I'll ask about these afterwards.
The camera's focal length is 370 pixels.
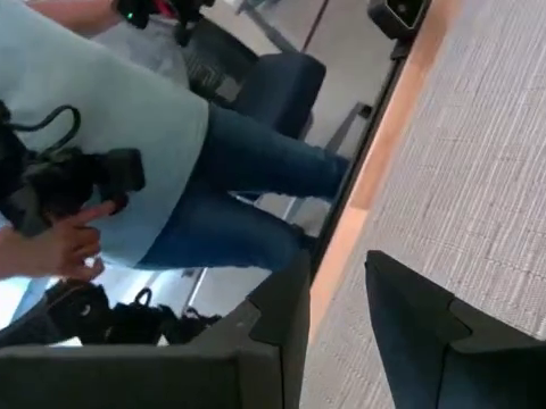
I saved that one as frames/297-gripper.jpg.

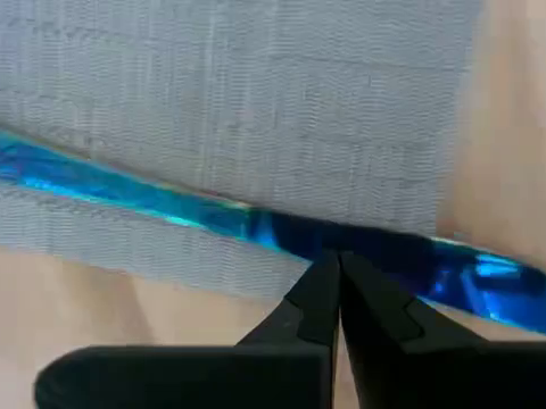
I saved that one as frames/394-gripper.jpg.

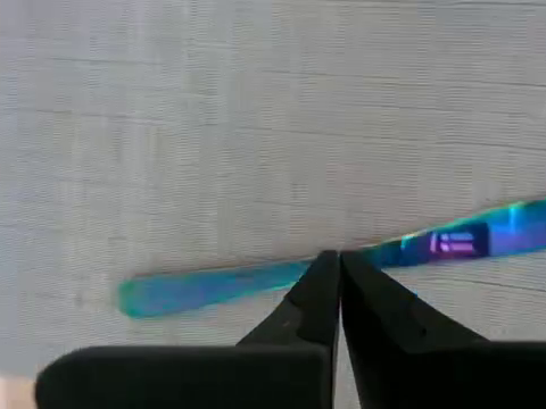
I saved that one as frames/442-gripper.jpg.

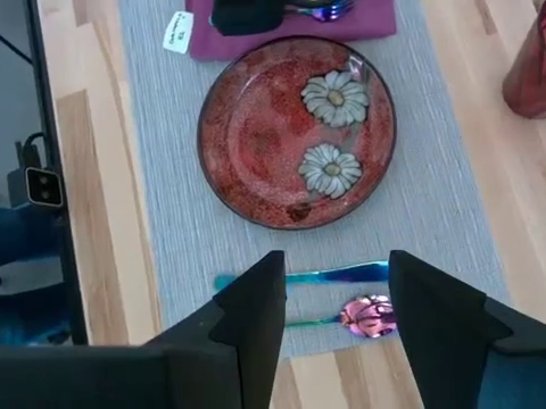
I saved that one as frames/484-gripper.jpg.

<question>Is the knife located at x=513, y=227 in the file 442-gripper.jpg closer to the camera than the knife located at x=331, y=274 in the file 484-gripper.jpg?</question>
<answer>yes</answer>
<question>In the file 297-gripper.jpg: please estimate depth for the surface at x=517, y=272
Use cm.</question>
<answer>20.5 cm</answer>
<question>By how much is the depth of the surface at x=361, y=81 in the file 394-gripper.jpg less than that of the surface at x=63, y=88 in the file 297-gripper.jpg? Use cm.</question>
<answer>46.9 cm</answer>
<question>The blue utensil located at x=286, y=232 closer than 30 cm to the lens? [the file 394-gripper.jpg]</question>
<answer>yes</answer>
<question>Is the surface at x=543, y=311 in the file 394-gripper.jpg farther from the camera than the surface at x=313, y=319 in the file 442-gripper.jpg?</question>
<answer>yes</answer>
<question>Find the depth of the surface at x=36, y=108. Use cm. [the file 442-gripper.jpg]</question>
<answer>18.2 cm</answer>
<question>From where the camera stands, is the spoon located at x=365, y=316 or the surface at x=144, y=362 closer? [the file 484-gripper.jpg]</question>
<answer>the surface at x=144, y=362</answer>
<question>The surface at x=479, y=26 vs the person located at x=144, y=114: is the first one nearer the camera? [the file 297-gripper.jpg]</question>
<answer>yes</answer>
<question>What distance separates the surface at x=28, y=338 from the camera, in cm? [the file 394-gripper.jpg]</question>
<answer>14.4 cm</answer>
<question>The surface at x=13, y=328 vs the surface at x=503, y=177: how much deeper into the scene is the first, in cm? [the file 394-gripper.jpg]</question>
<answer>4.4 cm</answer>
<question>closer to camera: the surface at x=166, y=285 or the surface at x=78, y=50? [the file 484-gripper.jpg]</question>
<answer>the surface at x=166, y=285</answer>
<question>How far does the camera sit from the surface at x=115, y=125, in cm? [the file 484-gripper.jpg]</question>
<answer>47.1 cm</answer>
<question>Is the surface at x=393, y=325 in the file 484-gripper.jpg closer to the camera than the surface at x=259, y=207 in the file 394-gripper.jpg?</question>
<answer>no</answer>
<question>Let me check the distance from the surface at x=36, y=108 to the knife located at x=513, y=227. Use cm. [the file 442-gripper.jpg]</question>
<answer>21.8 cm</answer>
